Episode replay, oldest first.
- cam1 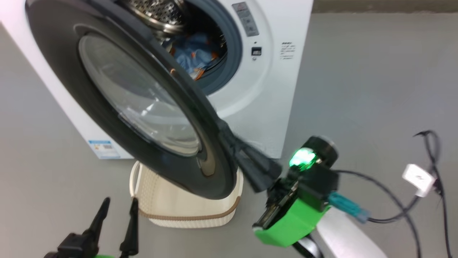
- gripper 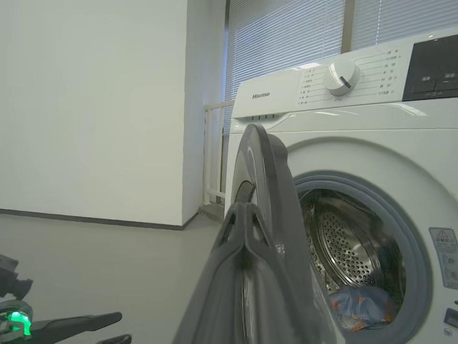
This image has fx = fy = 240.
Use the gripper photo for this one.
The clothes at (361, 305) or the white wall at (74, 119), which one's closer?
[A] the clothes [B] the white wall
[A] the clothes
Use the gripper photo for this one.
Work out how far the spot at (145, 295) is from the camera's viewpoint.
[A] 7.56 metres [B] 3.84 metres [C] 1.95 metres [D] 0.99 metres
[D] 0.99 metres
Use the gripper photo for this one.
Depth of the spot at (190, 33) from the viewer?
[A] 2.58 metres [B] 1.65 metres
[B] 1.65 metres
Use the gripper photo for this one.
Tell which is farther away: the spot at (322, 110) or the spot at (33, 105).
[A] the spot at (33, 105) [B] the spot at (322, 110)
[A] the spot at (33, 105)
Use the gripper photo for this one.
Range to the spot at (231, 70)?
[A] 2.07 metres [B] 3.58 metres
[A] 2.07 metres
